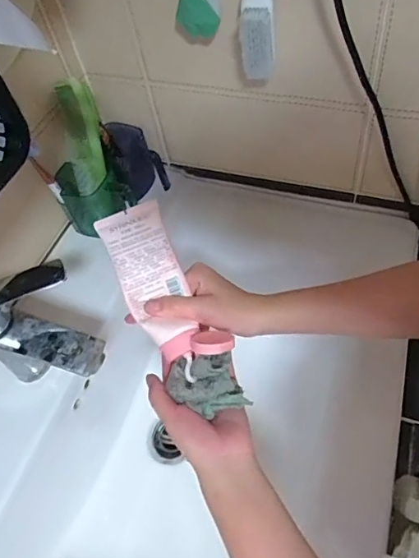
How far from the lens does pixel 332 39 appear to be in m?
0.461

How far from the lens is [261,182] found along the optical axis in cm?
70.9

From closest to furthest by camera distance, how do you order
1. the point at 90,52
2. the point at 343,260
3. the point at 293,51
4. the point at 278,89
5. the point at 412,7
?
the point at 412,7 < the point at 293,51 < the point at 278,89 < the point at 90,52 < the point at 343,260

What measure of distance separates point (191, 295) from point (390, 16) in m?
0.346

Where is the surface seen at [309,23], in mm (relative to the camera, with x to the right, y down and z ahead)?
(107, -273, 455)

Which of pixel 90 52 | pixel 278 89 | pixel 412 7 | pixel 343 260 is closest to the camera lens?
pixel 412 7

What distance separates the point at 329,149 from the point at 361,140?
4.5 cm

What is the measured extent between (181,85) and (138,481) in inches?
22.39

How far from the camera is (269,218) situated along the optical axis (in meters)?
0.712

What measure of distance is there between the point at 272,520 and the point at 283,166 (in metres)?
0.455

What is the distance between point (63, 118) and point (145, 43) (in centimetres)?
14.7

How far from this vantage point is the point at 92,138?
623 millimetres

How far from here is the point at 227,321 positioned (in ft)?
1.426

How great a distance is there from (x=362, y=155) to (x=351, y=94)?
0.317 ft

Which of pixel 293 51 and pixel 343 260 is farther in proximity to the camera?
pixel 343 260

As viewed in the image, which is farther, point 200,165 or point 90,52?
point 200,165

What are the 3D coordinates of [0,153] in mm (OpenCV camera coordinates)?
(-180, -109, 395)

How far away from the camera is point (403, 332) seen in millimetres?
430

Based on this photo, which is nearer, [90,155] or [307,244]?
[90,155]

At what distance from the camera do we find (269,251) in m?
0.705

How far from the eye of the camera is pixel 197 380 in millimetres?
447

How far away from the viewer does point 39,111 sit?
0.580 meters

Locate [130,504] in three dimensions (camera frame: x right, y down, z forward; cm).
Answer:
(-11.1, 31.8, 70.9)
